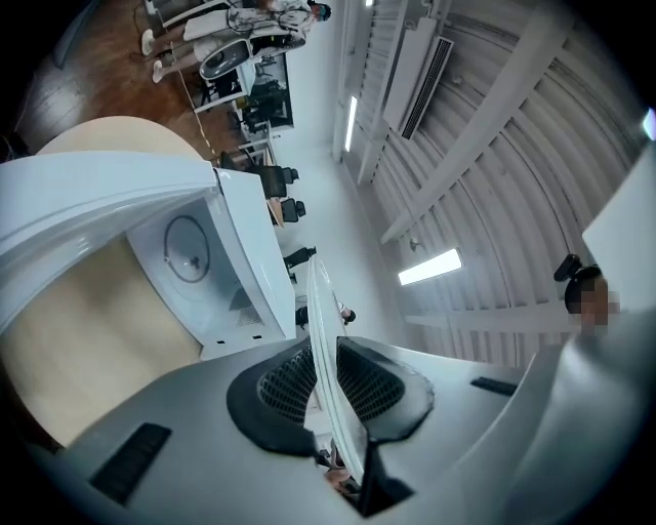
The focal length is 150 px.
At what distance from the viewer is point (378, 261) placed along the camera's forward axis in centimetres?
318.2

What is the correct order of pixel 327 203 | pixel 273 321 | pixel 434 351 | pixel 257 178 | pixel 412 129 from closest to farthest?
pixel 273 321 → pixel 257 178 → pixel 412 129 → pixel 434 351 → pixel 327 203

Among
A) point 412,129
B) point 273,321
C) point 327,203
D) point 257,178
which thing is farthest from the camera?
point 327,203

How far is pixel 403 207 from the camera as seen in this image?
2.666 meters

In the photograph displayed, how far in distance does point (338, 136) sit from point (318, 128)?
67.3cm

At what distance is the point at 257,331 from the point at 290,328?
0.340 feet

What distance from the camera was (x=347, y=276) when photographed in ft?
10.172

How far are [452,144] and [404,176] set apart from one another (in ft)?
3.614

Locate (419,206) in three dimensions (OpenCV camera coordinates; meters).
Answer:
(1.322, -0.795, 1.975)

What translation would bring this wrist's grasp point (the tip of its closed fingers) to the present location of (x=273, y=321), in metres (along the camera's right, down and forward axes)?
(-0.127, 0.077, 0.205)

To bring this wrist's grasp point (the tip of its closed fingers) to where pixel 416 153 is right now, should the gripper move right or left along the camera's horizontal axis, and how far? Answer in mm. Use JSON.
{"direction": "right", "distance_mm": 1355}

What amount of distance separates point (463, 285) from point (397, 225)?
1458mm

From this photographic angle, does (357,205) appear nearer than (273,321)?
No

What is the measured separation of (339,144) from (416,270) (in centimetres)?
361.8

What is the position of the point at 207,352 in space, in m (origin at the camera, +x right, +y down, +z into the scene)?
(-0.310, 0.234, 0.306)

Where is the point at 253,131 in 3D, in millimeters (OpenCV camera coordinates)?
(-1753, -3079, 2816)

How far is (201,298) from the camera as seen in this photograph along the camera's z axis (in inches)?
13.58

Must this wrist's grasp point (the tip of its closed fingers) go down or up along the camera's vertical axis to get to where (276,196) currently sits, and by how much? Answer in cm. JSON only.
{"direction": "up", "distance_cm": 85.2}

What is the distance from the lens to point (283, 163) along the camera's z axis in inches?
147.27

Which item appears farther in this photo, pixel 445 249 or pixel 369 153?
pixel 369 153

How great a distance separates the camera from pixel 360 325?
9.387 feet

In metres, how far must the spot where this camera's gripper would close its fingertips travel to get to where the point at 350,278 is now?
3.027

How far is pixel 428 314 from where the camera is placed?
7.701ft

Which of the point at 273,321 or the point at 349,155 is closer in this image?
the point at 273,321

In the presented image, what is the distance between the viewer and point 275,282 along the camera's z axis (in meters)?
0.376

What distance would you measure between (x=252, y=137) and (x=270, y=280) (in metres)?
4.350

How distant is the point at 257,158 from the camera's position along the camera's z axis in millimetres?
2330
